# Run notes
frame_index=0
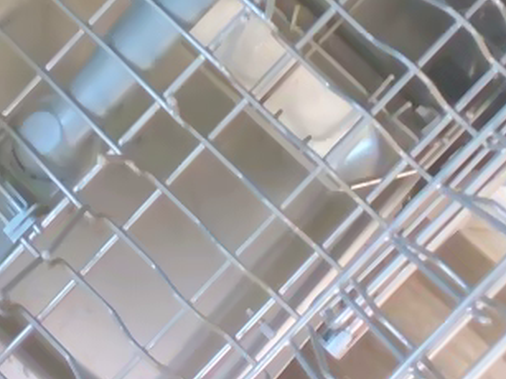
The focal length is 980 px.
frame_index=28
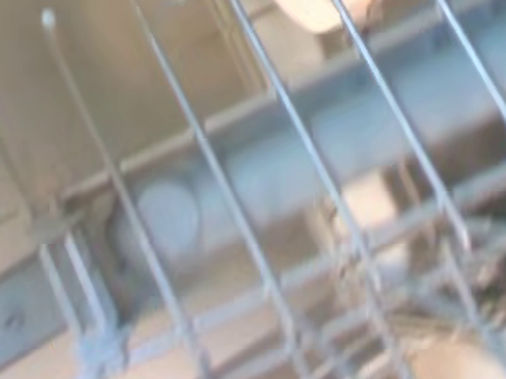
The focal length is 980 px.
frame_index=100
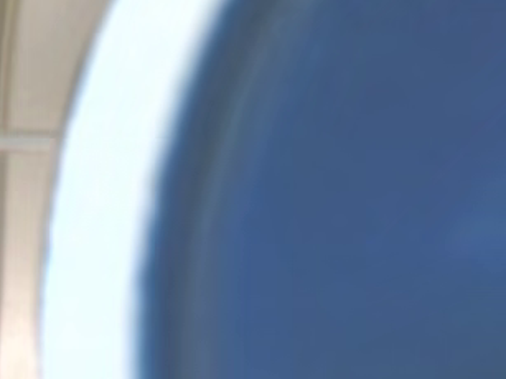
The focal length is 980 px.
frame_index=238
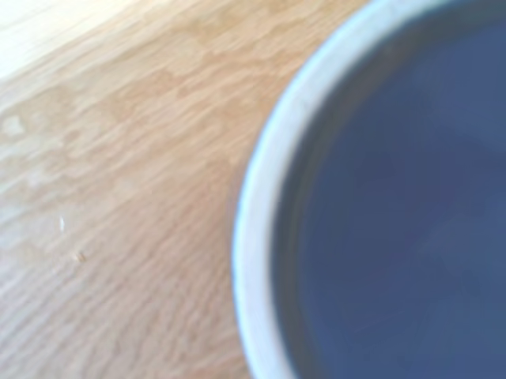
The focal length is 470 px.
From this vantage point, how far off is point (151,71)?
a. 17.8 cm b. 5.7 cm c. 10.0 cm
a
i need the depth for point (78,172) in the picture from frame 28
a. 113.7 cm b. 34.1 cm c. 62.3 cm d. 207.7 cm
c
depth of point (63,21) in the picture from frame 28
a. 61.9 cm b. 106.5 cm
a
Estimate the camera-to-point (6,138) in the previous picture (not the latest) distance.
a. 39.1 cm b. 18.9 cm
a
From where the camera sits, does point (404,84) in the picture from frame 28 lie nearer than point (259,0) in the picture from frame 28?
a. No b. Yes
b
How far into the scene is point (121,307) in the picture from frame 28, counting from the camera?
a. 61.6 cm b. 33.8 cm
b
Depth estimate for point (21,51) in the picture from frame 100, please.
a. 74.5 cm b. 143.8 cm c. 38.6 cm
c
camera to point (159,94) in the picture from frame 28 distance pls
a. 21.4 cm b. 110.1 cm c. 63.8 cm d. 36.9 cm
c
